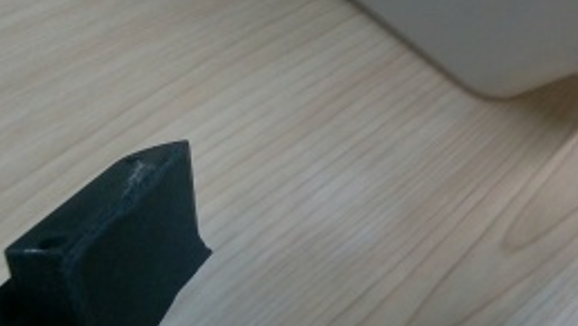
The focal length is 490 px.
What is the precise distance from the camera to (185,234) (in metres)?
0.09

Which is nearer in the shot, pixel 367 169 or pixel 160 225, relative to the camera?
pixel 160 225

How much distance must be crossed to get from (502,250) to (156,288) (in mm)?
101

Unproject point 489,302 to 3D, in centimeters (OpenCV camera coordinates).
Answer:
(5.5, 3.9, 12.9)

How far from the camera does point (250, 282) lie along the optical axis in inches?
5.59

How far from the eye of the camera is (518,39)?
137mm

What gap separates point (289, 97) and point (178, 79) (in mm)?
43

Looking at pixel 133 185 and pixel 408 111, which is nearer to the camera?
pixel 133 185

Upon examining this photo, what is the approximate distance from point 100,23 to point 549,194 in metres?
0.19

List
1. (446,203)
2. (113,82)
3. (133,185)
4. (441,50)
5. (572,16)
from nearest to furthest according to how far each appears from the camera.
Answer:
(133,185) → (572,16) → (446,203) → (441,50) → (113,82)

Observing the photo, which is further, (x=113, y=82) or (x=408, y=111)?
(x=113, y=82)

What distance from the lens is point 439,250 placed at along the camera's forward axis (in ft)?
0.46

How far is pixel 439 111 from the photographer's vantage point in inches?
6.63

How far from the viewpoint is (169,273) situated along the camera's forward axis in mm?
82

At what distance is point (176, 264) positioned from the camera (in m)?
0.08

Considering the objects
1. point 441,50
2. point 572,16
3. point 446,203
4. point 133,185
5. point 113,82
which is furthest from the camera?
point 113,82

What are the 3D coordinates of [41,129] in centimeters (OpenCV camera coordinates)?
(-8.5, -1.2, 18.2)

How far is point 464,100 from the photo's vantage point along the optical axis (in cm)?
17.0

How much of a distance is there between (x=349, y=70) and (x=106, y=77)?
92mm

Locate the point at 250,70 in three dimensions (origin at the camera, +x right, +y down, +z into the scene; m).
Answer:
(-0.014, -0.035, 0.189)

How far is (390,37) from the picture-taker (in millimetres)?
192

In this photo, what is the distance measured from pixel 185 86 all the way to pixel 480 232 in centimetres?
11.7

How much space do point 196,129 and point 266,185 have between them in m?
0.04
